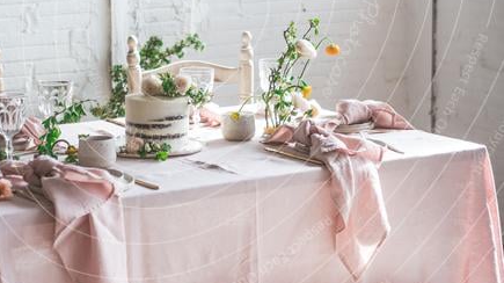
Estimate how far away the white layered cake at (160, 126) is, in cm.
298.2
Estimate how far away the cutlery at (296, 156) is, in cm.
299.6
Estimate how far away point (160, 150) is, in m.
3.020
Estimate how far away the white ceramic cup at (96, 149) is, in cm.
280.3
